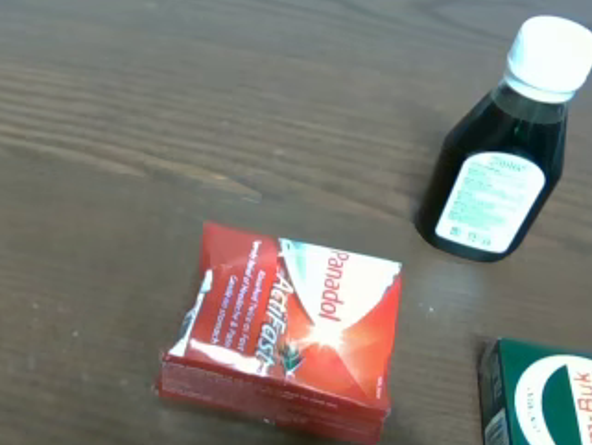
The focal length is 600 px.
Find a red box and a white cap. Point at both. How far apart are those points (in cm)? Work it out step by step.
Red box: pixel (281, 353), depth ~ 21.7 cm
White cap: pixel (554, 48), depth ~ 22.6 cm
Gap in the image plane ~ 15.5 cm
Depth gap = 22.6 - 21.7 = 0.9 cm
Straight-line distance = sqrt(gap in the image plane**2 + depth gap**2) = sqrt(15.5**2 + 0.9**2) = 15.5 cm
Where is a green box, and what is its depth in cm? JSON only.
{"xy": [567, 401], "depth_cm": 22.0}
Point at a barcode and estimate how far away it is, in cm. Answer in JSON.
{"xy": [497, 427], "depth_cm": 22.4}
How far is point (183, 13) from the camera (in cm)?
43.1
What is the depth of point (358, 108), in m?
0.374
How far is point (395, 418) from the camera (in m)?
0.239
